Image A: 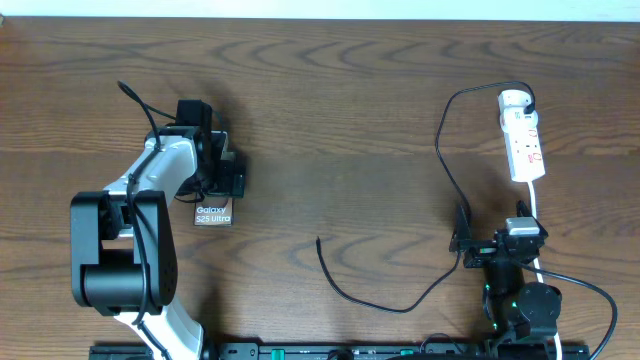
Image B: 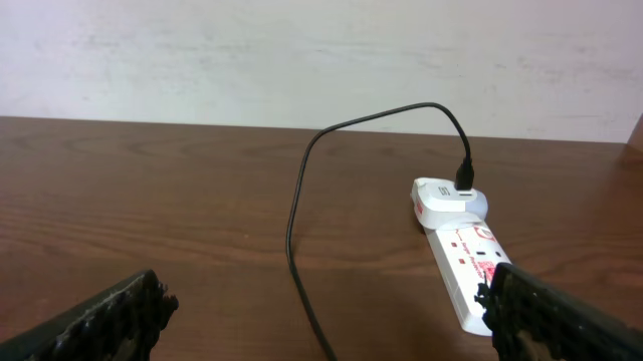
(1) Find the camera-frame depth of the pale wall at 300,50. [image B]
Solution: 55 centimeters
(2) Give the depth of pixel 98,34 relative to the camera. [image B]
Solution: 55 centimeters
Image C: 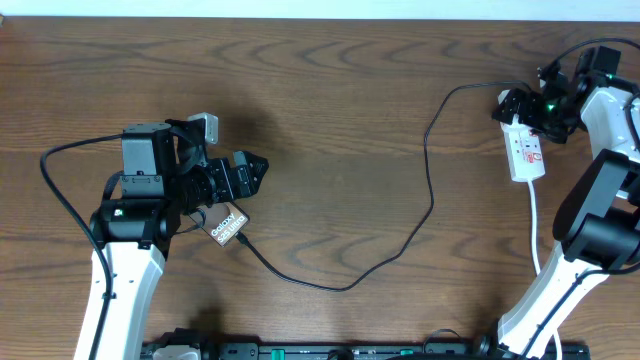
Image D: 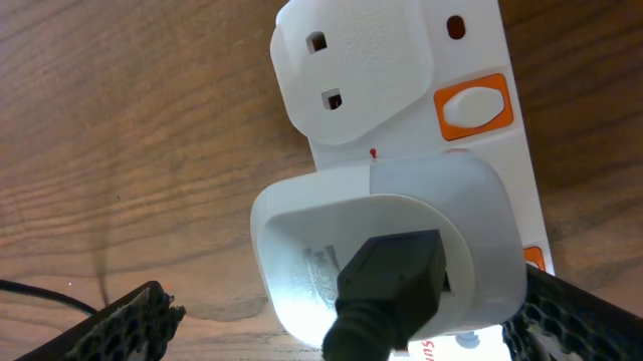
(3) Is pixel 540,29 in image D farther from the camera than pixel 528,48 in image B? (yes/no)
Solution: no
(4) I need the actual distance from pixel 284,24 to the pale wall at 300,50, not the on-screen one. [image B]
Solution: 5 centimeters
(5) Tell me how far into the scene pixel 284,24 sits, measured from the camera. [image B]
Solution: 53 centimeters
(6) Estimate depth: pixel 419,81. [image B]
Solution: 58 centimeters
